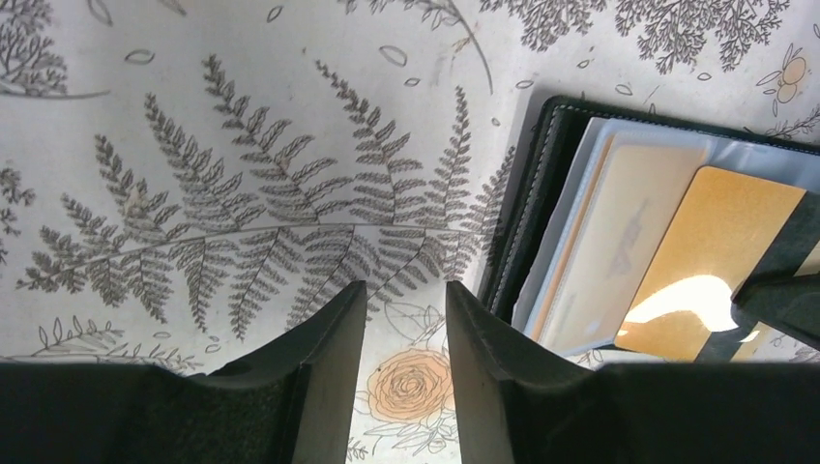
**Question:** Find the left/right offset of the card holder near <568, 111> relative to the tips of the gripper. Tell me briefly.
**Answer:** 52 millimetres right, more or less.

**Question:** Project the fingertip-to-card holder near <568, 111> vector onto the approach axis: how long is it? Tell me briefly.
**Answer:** About 35 millimetres.

